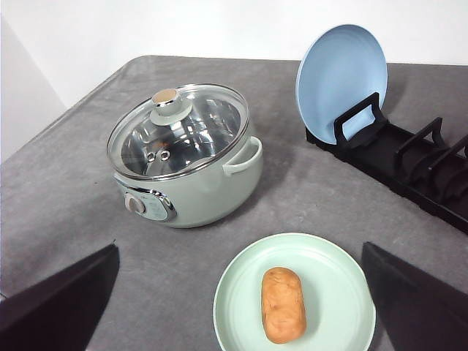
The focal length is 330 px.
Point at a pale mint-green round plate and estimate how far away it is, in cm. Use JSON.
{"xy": [241, 288], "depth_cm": 45.8}
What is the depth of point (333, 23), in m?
0.778
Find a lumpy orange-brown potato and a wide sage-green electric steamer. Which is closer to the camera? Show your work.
Lumpy orange-brown potato: at (284, 304), depth ≈ 38.6 cm
Wide sage-green electric steamer: at (191, 175), depth ≈ 46.4 cm
Depths: 38.6 < 46.4
Answer: lumpy orange-brown potato
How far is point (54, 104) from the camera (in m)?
1.552
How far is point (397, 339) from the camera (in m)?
0.092
